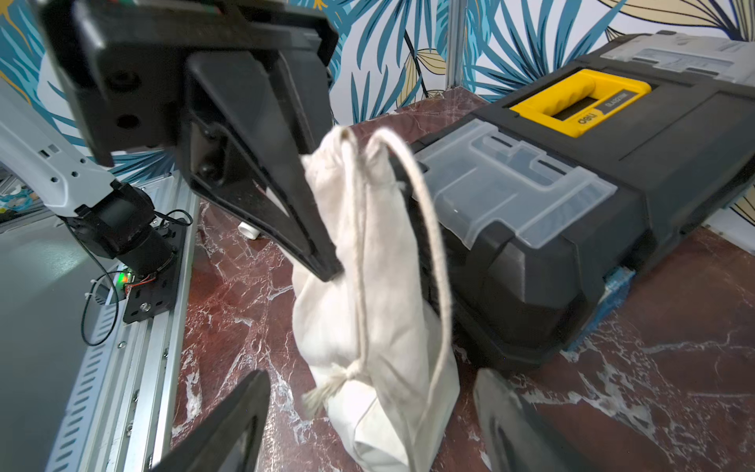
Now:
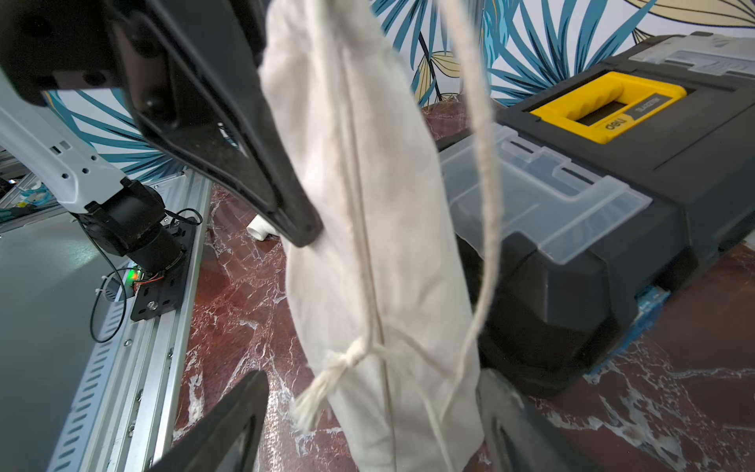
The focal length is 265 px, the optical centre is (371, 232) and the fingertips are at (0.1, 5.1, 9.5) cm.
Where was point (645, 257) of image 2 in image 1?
[611, 239]
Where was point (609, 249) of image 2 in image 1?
[578, 233]
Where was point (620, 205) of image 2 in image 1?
[589, 194]
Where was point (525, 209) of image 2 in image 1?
[504, 198]
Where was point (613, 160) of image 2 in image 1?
[584, 152]
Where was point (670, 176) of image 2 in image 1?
[634, 166]
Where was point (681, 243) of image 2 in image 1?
[642, 226]
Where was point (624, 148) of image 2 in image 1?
[594, 141]
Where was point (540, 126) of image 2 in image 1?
[519, 122]
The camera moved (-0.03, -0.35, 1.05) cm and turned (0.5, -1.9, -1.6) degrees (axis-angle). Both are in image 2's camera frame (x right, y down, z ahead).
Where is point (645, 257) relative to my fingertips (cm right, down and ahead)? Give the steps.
In image 1: (611, 239)
Lens distortion: small
Corrected for the turn = (611, 239) rotated by (-0.5, 1.9, 1.6) degrees = (627, 249)
Parallax in x = 627 - 645 = -18 px
Pixels from centre = 627 - 371 = 256 px
Depth = (focal length * move right - pixels from centre * move ahead) / parallax = (265 * (-0.03) - 256 * 1.05) / (-18) = (-7.95 - 268.8) / (-18) = -276.75 / (-18) = 15.4 cm
Right of the camera = (x - centre x) * depth / focal length = (645 - 371) * 15.4 / 265 = 15.9 cm
Down from the camera = (y - centre y) * depth / focal length = (257 - 232) * 15.4 / 265 = 1.5 cm
Offset = (right, down, depth) - fingertips = (15.9, 1.5, 15.4) - (0.1, 5.1, 9.5) = (15.8, -3.6, 5.9) cm
Would closing now pinch that exact spot? no
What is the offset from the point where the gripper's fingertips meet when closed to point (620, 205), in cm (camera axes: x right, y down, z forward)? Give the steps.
In image 1: (589, 194)
Lens distortion: small
Corrected for the turn = (589, 194) rotated by (-0.5, 1.9, 1.6) degrees = (605, 202)
Parallax in x = 605 - 620 = -15 px
Pixels from centre = 605 - 371 = 234 px
Depth = (focal length * move right - pixels from centre * move ahead) / parallax = (265 * (-0.03) - 234 * 1.05) / (-15) = (-7.95 - 245.7) / (-15) = -253.65 / (-15) = 16.9 cm
Right of the camera ≈ 15.9 cm
Down from the camera ≈ -1.5 cm
Offset = (right, down, depth) - fingertips = (15.9, -1.5, 16.9) - (0.1, 5.1, 9.5) = (15.8, -6.6, 7.4) cm
Would closing now pinch that exact spot? no
